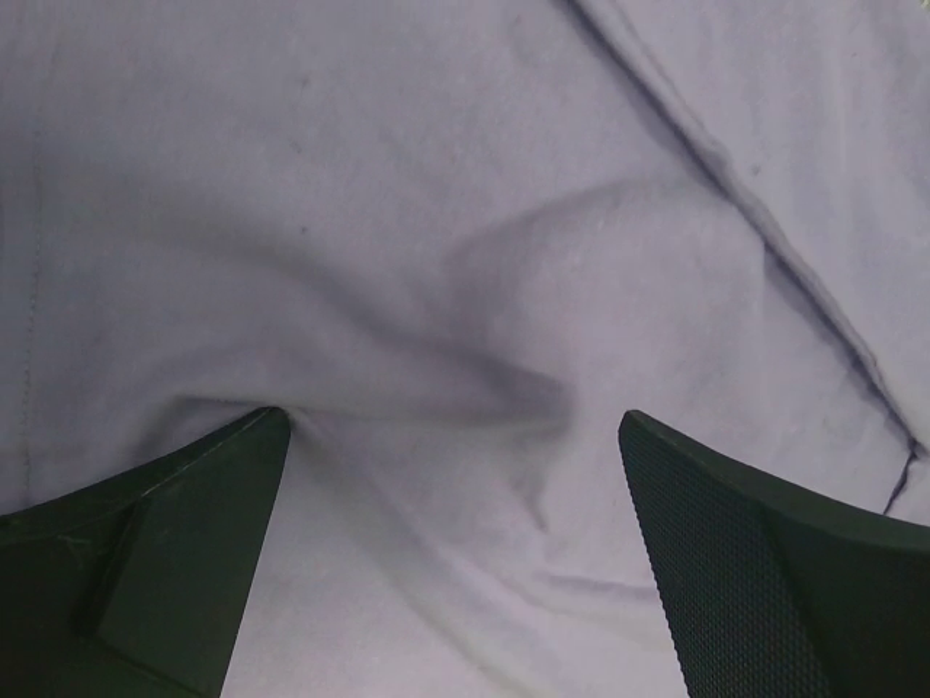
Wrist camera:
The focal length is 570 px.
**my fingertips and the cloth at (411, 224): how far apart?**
About 0.054 m straight-line.

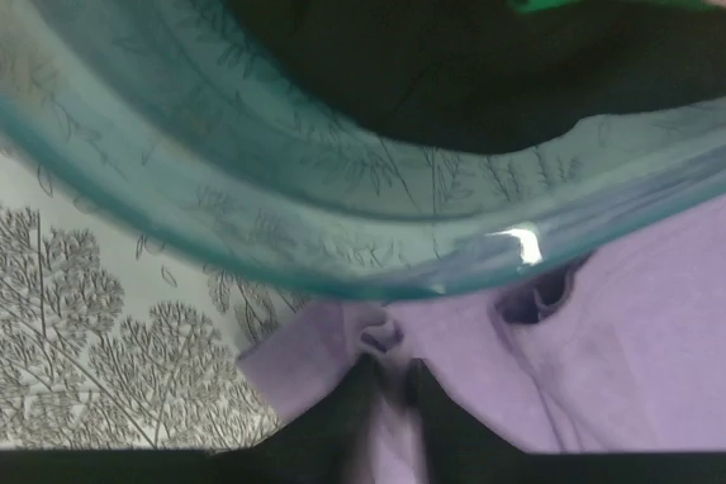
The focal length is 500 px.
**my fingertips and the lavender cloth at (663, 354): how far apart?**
About 0.139 m straight-line.

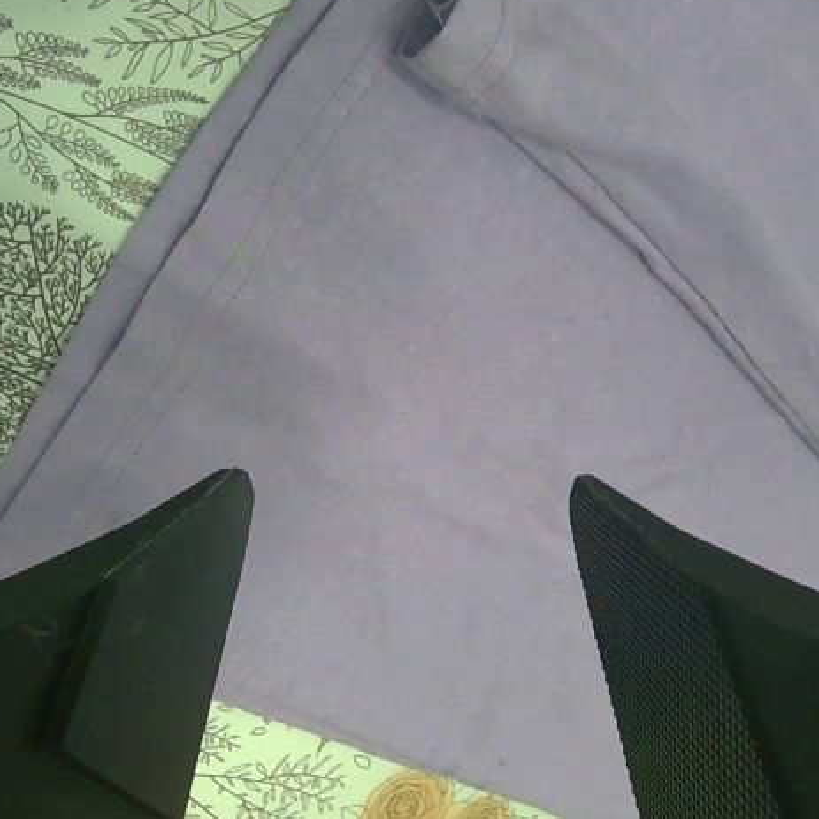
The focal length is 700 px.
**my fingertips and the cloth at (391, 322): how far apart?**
About 0.076 m straight-line.

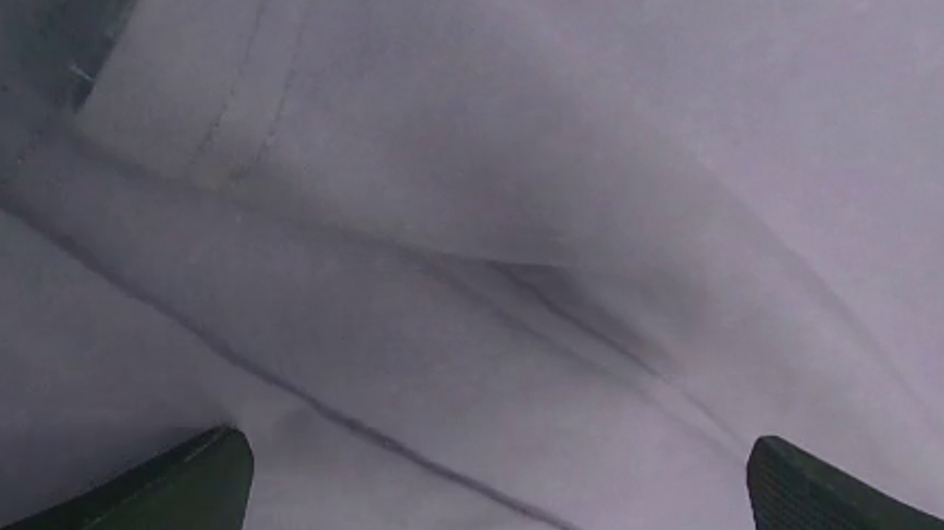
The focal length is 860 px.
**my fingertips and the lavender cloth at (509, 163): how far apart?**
About 0.049 m straight-line.

